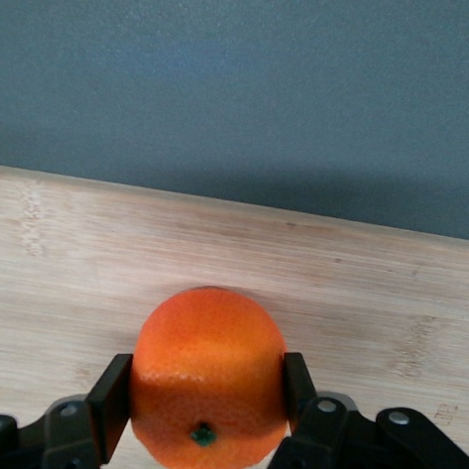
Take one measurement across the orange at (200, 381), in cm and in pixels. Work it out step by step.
Real span ≈ 5.5 cm
Edge pixels: (130, 381), (282, 381)
Span in pixels = 282 − 130 = 152 px
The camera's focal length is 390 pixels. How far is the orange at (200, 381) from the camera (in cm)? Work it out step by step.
Depth = focal length × real span / span in pixels = 390 × 5.5 / 152 = 14.1 cm
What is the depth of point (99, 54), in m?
0.154
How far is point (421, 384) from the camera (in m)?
0.194
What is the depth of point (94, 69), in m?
0.156
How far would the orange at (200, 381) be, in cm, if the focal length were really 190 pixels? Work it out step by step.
Depth = focal length × real span / span in pixels = 190 × 5.5 / 152 = 6.9 cm
